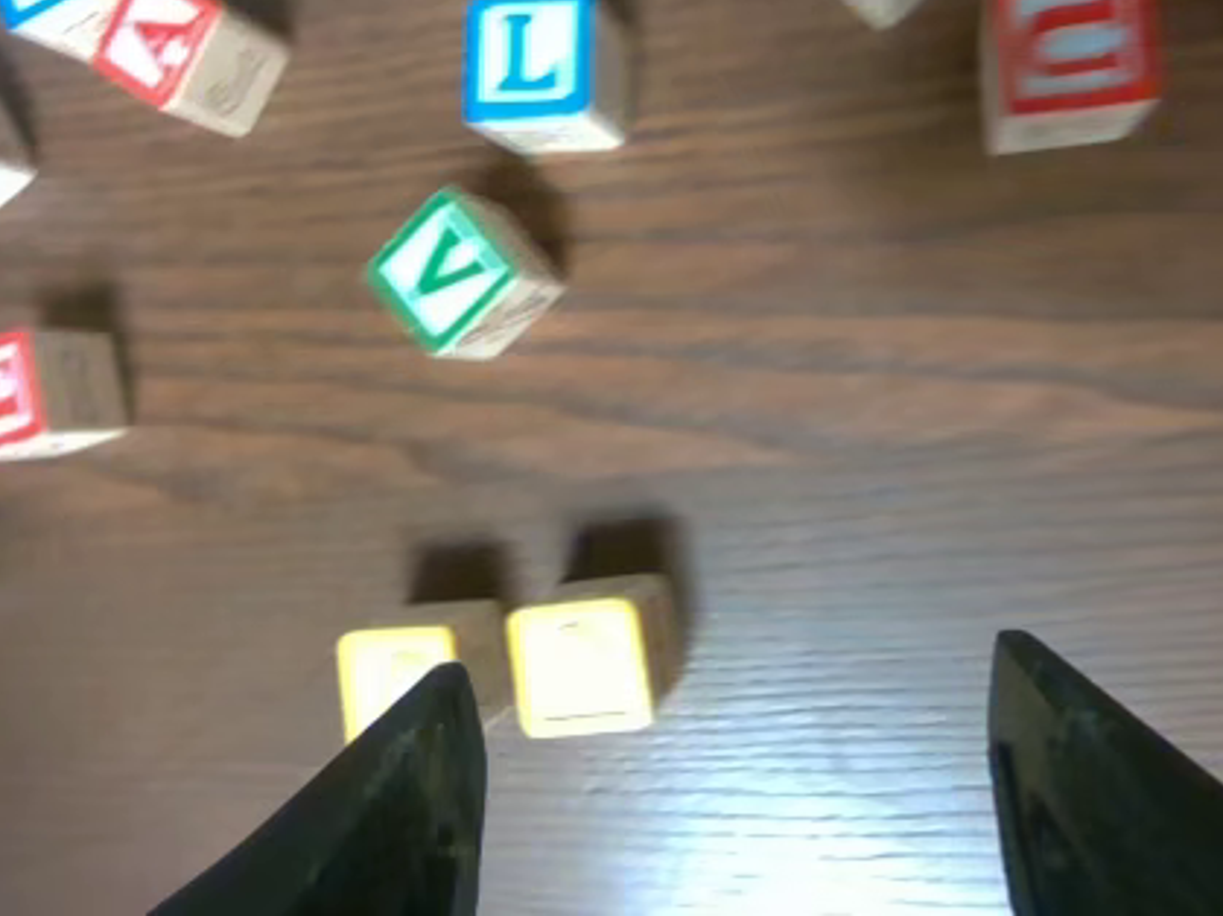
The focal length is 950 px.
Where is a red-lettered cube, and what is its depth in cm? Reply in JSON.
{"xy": [33, 380], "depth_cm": 25.1}
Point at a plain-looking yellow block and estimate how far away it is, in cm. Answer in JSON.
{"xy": [591, 640], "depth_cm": 21.3}
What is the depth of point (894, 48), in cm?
23.1
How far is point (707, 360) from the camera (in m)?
0.24
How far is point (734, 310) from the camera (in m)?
0.24
